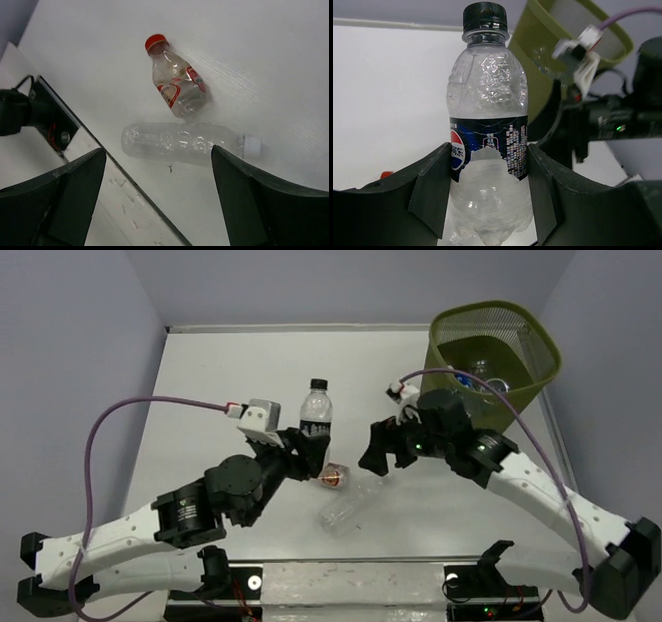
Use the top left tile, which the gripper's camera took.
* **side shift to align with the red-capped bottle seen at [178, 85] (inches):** 1.0 to the right
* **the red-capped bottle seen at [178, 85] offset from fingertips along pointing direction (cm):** 15.6
